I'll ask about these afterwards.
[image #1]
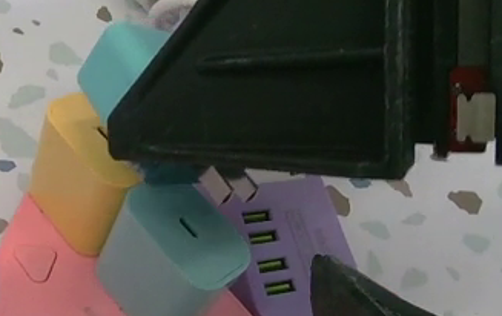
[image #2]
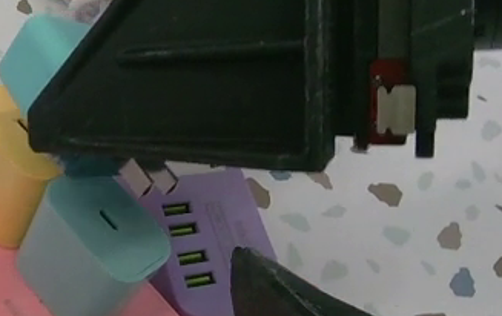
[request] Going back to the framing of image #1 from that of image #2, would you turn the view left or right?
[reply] left
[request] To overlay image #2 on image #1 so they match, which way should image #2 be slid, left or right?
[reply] right
